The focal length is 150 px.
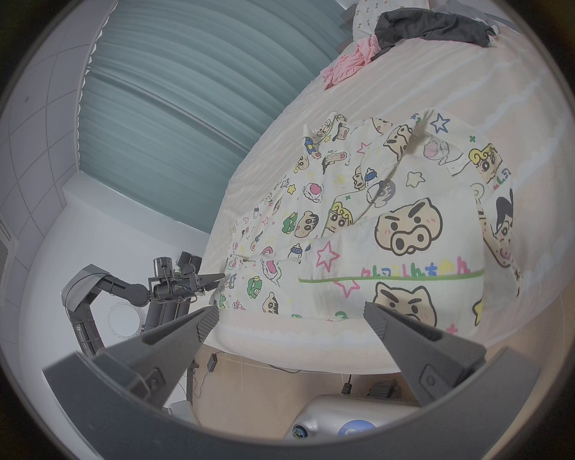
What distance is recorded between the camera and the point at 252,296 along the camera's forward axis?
27.2 centimetres

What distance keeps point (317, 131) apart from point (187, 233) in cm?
253.5

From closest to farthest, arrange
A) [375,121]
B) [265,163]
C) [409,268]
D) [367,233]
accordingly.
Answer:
[409,268]
[367,233]
[375,121]
[265,163]

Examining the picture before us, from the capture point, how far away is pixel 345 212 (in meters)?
0.192

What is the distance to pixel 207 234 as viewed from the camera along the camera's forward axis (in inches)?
97.52

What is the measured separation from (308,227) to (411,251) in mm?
169

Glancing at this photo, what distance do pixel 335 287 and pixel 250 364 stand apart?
110.5cm

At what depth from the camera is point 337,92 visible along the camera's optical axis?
40.3 centimetres

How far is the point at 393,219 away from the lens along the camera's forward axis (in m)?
0.102

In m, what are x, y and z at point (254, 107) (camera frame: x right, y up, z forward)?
(-0.304, 1.134, 1.195)

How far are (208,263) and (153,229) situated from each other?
191.9 cm

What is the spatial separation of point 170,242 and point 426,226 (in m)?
2.659

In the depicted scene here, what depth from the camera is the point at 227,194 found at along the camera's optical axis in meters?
1.171

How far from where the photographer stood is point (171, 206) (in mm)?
1936

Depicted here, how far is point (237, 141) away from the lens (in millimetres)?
1423

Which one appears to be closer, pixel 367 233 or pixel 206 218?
pixel 367 233

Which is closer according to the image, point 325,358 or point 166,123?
point 325,358

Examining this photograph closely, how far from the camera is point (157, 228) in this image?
6.214 feet

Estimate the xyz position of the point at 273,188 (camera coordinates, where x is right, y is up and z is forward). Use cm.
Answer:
(-3.7, 11.4, 41.4)

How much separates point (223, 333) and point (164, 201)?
7.609 ft

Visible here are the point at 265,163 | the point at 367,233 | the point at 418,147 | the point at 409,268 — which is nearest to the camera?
the point at 409,268

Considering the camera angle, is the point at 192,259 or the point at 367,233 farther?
the point at 192,259

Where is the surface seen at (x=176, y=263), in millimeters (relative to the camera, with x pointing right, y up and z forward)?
(-1631, -497, 1949)
